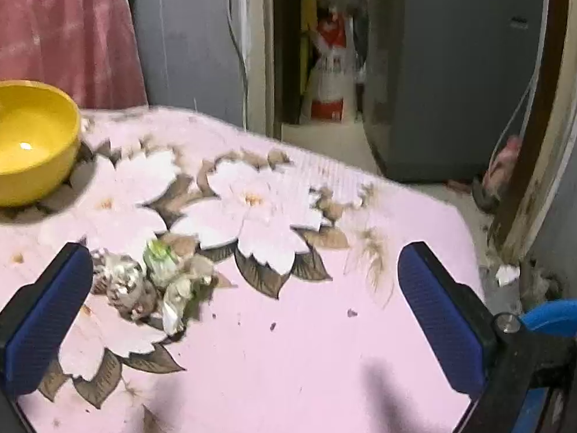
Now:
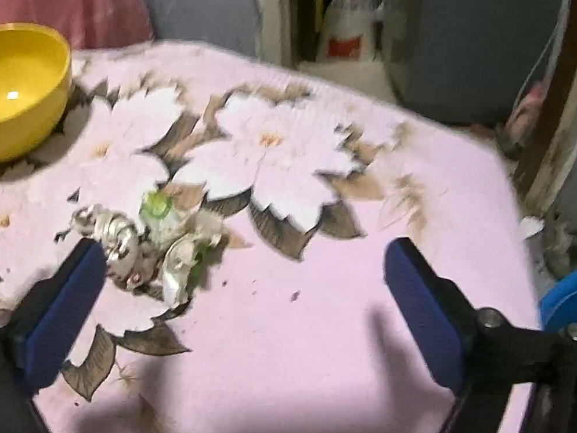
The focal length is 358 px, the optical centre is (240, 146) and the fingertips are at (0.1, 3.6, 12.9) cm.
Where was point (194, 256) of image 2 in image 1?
[190, 291]
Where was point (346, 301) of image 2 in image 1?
[318, 331]
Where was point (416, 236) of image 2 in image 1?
[374, 279]
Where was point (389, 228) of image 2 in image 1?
[352, 272]
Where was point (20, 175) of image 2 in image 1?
[32, 219]
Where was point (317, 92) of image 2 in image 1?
[295, 159]
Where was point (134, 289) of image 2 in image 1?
[137, 319]
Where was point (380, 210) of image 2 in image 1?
[345, 258]
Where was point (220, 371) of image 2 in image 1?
[212, 386]
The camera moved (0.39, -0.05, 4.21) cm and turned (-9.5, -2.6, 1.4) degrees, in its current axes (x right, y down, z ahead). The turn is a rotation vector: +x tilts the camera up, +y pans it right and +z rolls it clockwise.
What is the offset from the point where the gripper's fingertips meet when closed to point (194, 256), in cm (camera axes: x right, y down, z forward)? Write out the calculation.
Match in image 1: (190, 291)
Lens distortion: too large to triangulate
Depth ≈ 16.0 cm
Right of the camera ≈ -2.1 cm
Down from the camera ≈ 5.1 cm
From the fingertips = (right, down, depth) - fingertips = (-2.1, 5.1, 16.0) - (0.1, 3.6, 12.9) = (-2.2, 1.5, 3.1) cm
Is that point where the fingertips would close? no
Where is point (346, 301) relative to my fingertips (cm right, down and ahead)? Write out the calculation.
Match in image 1: (318, 331)
Lens distortion: too large to triangulate
Depth ≈ 15.6 cm
Right of the camera ≈ 5.2 cm
Down from the camera ≈ 7.5 cm
From the fingertips = (right, down, depth) - fingertips = (5.2, 7.5, 15.6) - (0.1, 3.6, 12.9) = (5.1, 3.9, 2.7) cm
Is that point where the fingertips would close? no
